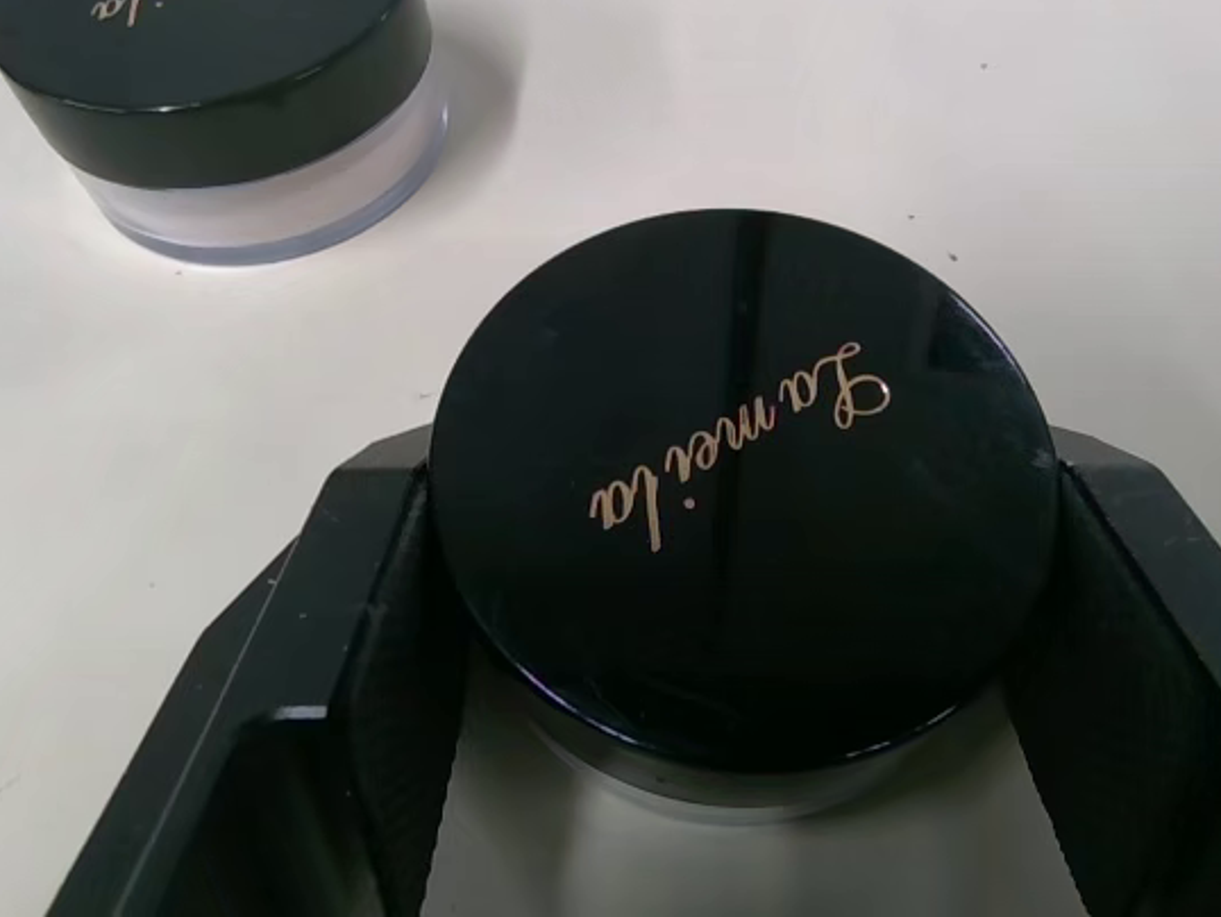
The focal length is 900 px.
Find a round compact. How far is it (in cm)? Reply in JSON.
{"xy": [212, 37], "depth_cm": 10.7}
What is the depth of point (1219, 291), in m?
0.125
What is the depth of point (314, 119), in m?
0.110
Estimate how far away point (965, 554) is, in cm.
7.0
